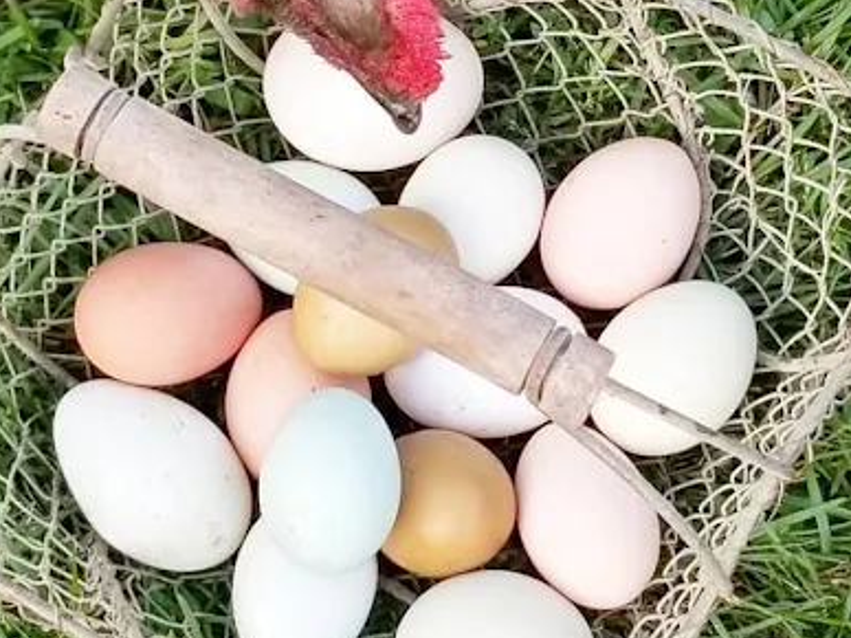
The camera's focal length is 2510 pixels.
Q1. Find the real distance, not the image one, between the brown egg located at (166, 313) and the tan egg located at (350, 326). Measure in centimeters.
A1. 5.8

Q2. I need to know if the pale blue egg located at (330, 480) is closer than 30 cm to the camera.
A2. no

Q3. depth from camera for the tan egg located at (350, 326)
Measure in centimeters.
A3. 70.7

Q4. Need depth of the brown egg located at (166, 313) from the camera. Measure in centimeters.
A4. 73.1

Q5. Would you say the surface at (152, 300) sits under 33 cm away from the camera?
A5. no

